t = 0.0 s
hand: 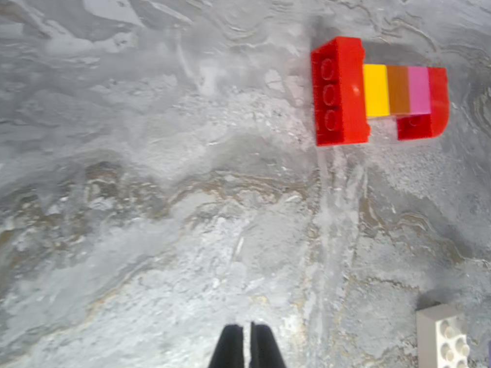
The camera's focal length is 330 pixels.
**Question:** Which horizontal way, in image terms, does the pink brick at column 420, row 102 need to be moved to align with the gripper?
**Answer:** left

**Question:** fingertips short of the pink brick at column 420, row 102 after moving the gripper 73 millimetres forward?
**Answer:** yep

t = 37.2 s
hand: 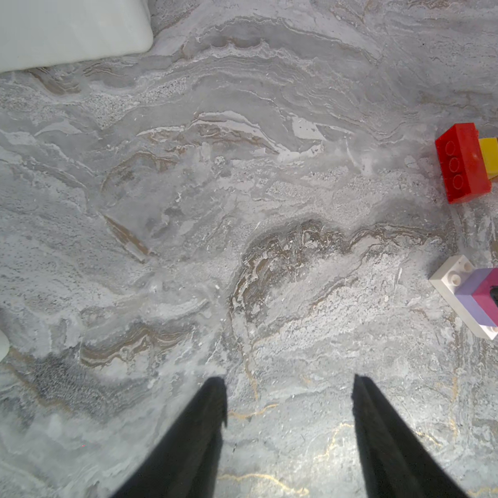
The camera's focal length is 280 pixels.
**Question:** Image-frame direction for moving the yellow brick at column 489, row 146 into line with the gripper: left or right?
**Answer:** left

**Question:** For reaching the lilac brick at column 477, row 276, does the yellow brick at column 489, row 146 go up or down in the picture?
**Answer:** down

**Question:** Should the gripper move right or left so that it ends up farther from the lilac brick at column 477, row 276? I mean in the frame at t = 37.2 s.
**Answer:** left

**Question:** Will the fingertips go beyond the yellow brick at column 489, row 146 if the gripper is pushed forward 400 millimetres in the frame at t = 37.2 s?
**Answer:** yep

